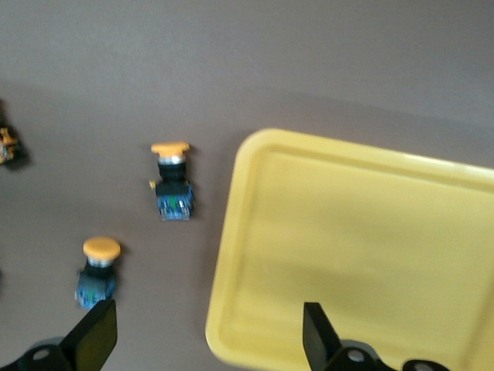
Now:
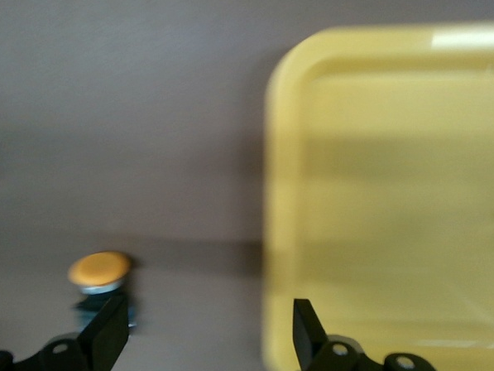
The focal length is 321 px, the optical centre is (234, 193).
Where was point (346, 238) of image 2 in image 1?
[274, 261]
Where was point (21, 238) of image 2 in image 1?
[49, 217]
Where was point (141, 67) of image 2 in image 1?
[161, 123]
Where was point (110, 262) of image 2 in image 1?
[110, 245]
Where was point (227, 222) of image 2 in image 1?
[196, 234]
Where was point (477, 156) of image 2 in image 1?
[364, 222]
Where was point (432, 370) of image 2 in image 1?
on the gripper
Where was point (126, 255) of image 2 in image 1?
[121, 243]
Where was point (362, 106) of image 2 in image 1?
[296, 176]
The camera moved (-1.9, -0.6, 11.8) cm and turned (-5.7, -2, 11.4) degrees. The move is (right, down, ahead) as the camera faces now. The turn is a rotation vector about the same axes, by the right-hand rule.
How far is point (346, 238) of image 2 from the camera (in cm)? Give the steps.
Same point in image 1: (274, 261)
Lens distortion: small
Without the rotation = (274, 261) rotated by (5.7, 2, -11.4) degrees = (294, 218)
Parallax in x = 294 − 346 = -52 px
Pixels from centre = 294 − 234 = 60 px
Depth = (focal length × move right − pixels from centre × move ahead) / parallax = (321 × (-1.9) − 60 × 11.8) / (-52) = (-609.9 − 708) / (-52) = -1317.9 / (-52) = 25.3 cm
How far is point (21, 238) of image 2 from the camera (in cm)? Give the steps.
Same point in image 1: (49, 217)
Lens distortion: small
Without the rotation = (49, 217) rotated by (5.7, 2, -11.4) degrees = (70, 219)
Parallax in x = 70 − 21 = 49 px
Pixels from centre = 70 − 234 = -164 px
Depth = (focal length × move right − pixels from centre × move ahead) / parallax = (321 × (-1.9) − (-164) × 11.8) / 49 = (-609.9 − (-1935.2)) / 49 = 1325.3 / 49 = 27.0 cm
